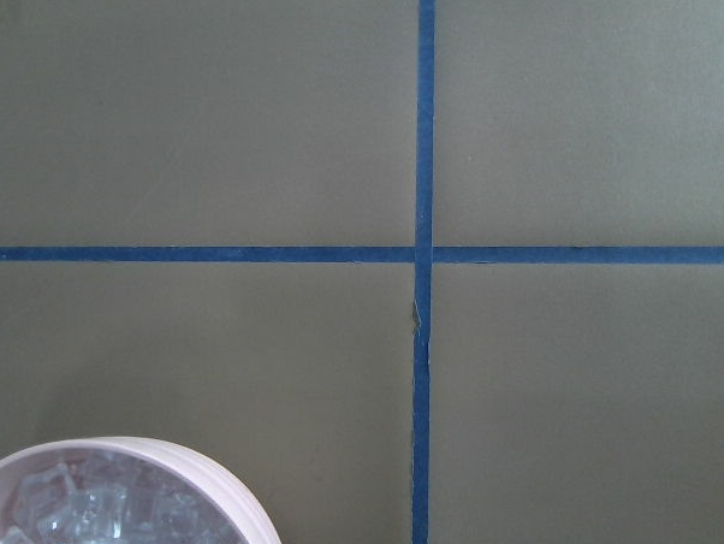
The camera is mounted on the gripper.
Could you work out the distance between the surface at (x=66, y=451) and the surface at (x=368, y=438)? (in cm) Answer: Around 16.7 centimeters
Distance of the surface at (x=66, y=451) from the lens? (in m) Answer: Around 0.291 meters
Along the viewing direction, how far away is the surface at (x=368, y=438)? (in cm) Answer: Around 34.1 centimeters
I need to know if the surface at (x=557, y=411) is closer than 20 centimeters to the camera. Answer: Nope
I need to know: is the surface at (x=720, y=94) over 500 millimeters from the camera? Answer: Nope
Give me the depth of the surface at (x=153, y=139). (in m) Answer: Around 0.369 meters
